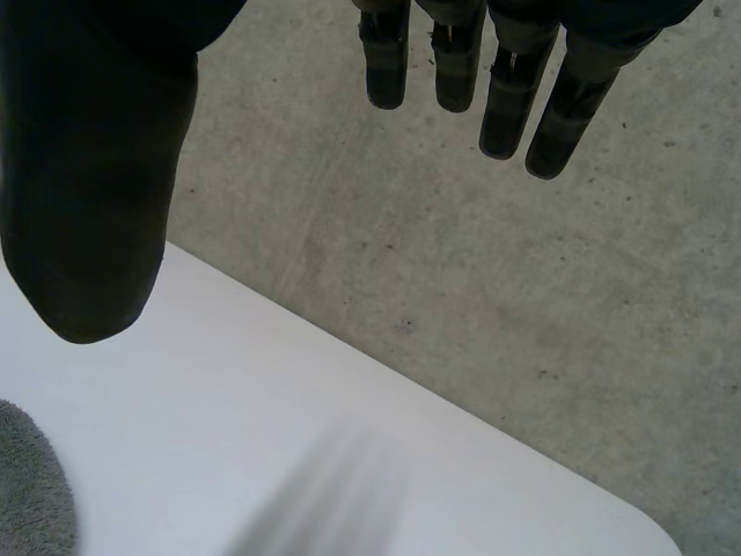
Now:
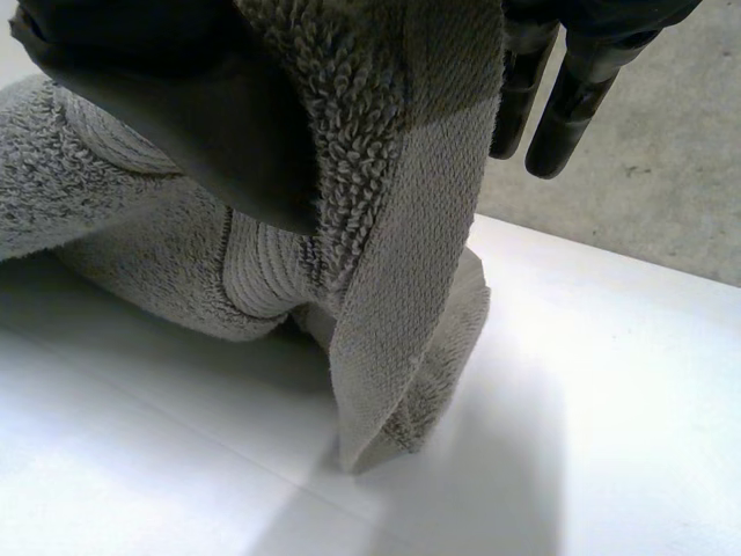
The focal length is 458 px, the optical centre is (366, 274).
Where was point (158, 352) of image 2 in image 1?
out of view
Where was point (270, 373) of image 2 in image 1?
out of view
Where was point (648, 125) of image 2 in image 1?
[561, 340]
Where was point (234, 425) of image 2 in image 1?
out of view
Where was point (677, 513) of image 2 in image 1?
out of view
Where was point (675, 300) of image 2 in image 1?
[563, 519]
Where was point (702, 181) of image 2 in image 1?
[596, 397]
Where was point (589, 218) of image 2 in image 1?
[501, 404]
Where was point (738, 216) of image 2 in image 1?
[619, 433]
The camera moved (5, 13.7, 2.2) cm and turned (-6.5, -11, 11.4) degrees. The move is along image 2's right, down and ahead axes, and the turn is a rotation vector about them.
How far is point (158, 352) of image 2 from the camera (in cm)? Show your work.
Match in image 1: out of view, so can't triangulate
Estimated depth ≈ 23.4 cm
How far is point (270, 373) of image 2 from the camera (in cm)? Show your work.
Match in image 1: out of view, so can't triangulate
Estimated depth ≈ 23.6 cm
